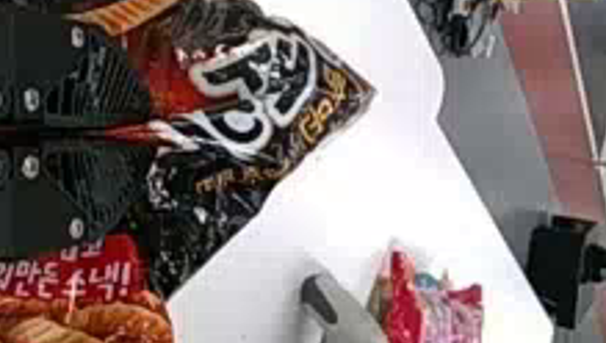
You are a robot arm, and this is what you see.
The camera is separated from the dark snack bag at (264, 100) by 266 mm.
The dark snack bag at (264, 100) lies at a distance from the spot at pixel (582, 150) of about 5080 mm.
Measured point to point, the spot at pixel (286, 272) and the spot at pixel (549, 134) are 3887 mm apart.
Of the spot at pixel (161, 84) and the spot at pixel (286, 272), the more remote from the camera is the spot at pixel (286, 272).
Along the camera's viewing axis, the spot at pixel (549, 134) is 4015 mm out.
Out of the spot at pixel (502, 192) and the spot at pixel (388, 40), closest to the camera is the spot at pixel (388, 40).
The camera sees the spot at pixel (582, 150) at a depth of 4787 mm.
